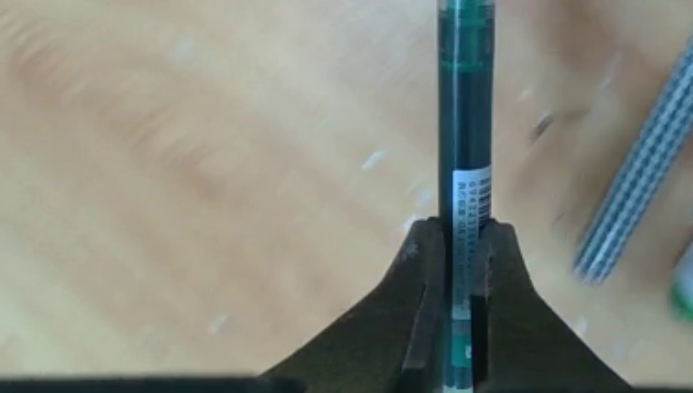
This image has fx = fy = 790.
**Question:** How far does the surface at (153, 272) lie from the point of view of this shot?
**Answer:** 23.3 cm

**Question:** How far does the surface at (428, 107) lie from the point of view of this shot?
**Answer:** 18.2 cm

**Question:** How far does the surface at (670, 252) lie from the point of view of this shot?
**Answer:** 17.2 cm

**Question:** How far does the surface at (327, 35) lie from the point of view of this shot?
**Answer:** 18.6 cm

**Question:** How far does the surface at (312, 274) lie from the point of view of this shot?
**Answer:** 21.3 cm

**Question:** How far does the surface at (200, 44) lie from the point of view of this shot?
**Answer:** 20.0 cm

